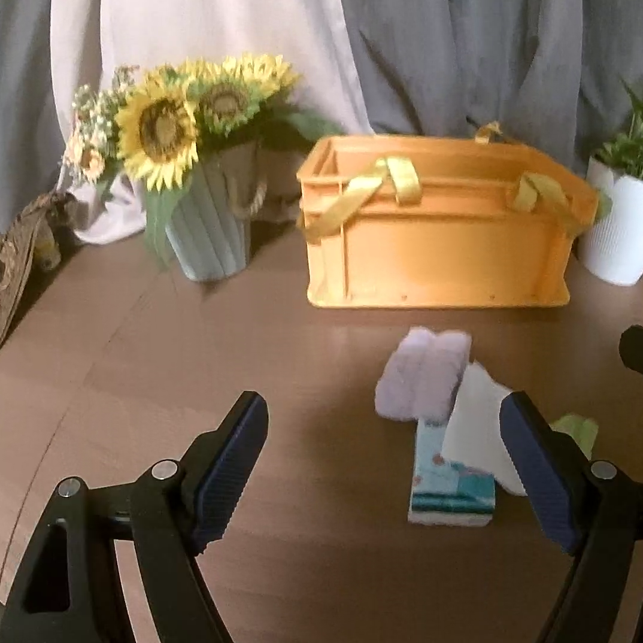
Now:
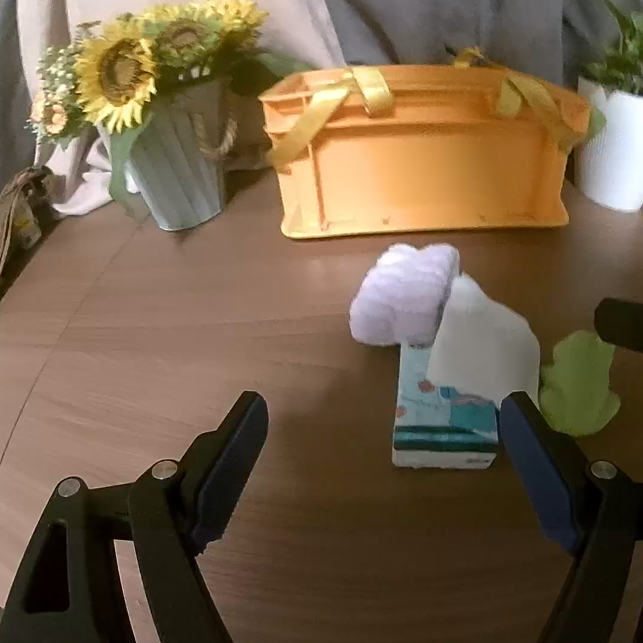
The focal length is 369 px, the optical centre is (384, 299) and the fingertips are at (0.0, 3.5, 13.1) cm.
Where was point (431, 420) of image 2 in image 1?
[442, 488]
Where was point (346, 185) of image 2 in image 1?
[371, 263]
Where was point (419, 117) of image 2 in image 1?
[443, 207]
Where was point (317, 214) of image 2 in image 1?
[342, 286]
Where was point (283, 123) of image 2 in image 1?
[318, 203]
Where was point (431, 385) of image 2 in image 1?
[443, 459]
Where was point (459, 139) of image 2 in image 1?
[477, 228]
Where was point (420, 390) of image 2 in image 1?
[434, 463]
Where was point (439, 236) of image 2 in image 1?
[452, 317]
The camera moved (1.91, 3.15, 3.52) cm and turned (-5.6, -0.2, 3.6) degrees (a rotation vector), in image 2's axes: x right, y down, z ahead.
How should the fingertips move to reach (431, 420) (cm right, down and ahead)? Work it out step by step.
Match in image 1: (442, 488)
Lens distortion: too large to triangulate
Estimated depth ≈ 17.3 cm
Right of the camera ≈ 2.3 cm
Down from the camera ≈ 5.9 cm
From the fingertips = (right, down, depth) - fingertips = (2.3, 5.9, 17.3) - (0.0, 3.5, 13.1) = (2.3, 2.4, 4.2) cm
If I closed now, would that point be between the fingertips? no
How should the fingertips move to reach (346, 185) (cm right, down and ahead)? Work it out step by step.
Match in image 1: (371, 263)
Lens distortion: too large to triangulate
Estimated depth ≈ 31.6 cm
Right of the camera ≈ -3.4 cm
Down from the camera ≈ -10.1 cm
From the fingertips = (right, down, depth) - fingertips = (-3.4, -10.1, 31.6) - (0.0, 3.5, 13.1) = (-3.4, -13.6, 18.5) cm
If I closed now, would that point be between the fingertips? no
